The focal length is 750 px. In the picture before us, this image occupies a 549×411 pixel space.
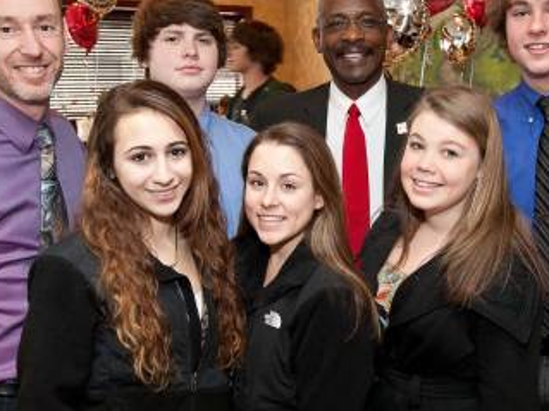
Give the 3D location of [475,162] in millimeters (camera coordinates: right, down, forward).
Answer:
(438, -92, 1632)

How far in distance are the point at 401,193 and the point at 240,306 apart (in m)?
0.51

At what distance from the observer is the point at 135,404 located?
1.46 meters

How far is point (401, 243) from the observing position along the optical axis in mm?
1798

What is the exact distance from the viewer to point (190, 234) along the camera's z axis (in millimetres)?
1681

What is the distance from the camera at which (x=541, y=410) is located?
186 cm

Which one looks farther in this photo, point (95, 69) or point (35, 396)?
point (95, 69)

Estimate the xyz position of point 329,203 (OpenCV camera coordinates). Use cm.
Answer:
(13, 0, 170)

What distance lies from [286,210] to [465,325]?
46 cm

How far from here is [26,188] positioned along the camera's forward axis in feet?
5.83

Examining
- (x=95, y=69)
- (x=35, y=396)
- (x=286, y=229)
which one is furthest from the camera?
(x=95, y=69)

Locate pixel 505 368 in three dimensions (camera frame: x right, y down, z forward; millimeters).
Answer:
(460, 326, 1464)

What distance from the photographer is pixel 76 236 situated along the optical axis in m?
1.51

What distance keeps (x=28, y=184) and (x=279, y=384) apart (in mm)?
766

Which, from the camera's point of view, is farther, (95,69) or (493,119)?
(95,69)

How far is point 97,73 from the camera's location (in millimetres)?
11623

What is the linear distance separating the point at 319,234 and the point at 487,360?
17.7 inches

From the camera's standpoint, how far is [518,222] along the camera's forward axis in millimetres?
1619

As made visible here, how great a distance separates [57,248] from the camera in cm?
147

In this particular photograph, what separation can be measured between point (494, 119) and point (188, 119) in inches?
26.2

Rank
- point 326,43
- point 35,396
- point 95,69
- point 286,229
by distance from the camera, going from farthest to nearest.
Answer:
point 95,69, point 326,43, point 286,229, point 35,396

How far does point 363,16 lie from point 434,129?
0.95 metres
